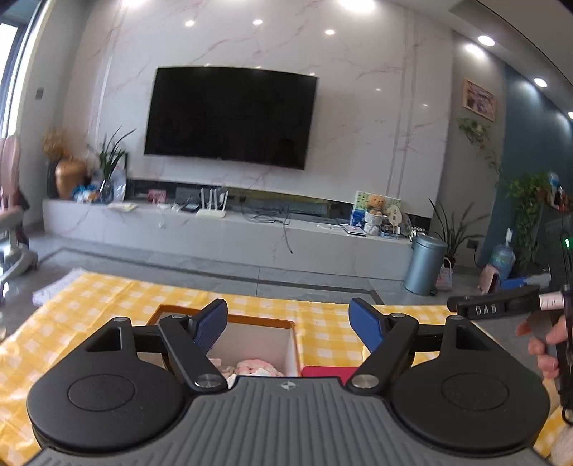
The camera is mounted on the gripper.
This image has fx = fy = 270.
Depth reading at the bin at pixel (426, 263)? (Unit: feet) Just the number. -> 5.2
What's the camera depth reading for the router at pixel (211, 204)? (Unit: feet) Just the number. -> 5.8
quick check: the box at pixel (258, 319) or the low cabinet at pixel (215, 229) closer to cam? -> box
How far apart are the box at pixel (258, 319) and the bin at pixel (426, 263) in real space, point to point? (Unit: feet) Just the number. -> 5.0
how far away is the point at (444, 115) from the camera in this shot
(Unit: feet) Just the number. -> 5.5
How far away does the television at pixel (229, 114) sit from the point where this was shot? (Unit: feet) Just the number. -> 5.1
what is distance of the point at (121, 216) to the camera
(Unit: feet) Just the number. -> 5.2
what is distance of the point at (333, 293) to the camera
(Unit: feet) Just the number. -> 5.0
